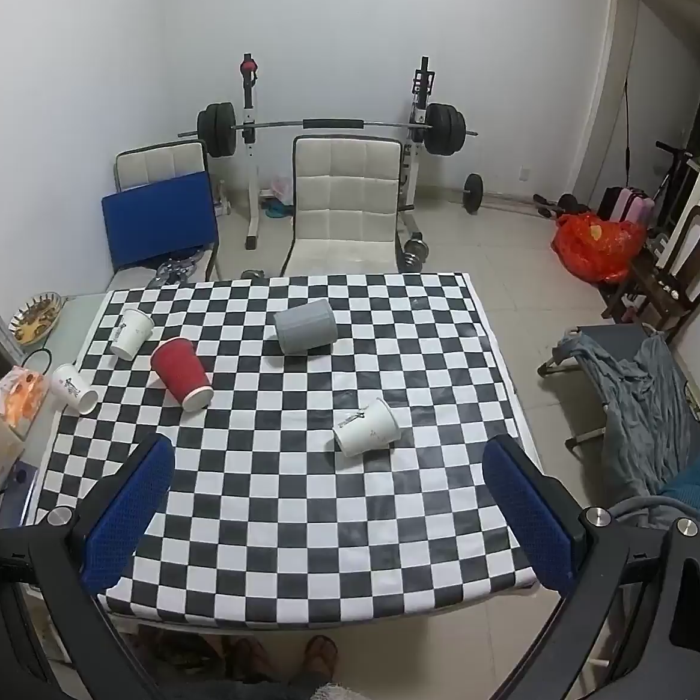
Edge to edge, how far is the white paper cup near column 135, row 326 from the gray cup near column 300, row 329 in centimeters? 26.6
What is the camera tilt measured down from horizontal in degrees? 52
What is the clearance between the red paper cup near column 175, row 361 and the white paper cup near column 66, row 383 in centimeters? 13.7
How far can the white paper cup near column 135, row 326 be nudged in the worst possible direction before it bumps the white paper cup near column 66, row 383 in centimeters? 8.4
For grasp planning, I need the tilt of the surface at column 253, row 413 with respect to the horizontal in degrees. 0
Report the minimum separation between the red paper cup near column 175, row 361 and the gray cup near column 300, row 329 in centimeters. 14.2
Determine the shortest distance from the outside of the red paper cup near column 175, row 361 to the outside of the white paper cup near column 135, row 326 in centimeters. 9.1
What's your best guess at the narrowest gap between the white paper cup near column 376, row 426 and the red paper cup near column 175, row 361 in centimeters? 22.1
